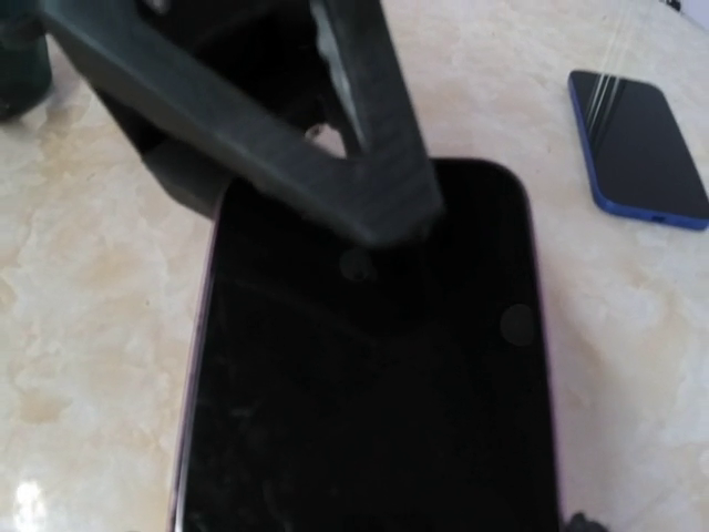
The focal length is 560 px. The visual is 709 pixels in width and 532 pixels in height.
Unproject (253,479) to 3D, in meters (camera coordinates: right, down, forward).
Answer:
(-0.017, 0.038, 0.097)

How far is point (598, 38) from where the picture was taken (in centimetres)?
44.1

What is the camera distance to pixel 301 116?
14.9 centimetres

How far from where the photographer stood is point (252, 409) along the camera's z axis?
104mm

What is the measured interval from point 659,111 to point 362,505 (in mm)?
356

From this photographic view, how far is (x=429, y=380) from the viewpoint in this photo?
10.3cm

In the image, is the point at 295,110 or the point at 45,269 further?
the point at 45,269

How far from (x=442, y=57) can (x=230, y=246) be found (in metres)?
0.318

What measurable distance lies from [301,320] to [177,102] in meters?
0.048

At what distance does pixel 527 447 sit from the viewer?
0.095 meters

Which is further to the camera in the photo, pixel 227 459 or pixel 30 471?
pixel 30 471

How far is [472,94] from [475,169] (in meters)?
0.249

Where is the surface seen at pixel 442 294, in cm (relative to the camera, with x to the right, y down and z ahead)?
(1.9, 0.6, 11.3)

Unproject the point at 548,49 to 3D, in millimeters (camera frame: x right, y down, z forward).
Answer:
(158, -171, 415)

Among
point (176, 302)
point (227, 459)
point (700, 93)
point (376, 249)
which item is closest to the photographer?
point (227, 459)

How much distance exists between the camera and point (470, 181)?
0.418 feet

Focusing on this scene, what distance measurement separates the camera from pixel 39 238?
252 millimetres

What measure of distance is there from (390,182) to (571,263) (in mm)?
188

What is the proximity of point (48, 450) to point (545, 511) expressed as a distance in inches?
6.76

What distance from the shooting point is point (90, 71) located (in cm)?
9.9

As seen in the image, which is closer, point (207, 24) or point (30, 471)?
point (207, 24)

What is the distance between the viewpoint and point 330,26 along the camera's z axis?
10.3cm

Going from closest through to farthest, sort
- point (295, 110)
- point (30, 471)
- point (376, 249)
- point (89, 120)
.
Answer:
point (376, 249) < point (295, 110) < point (30, 471) < point (89, 120)
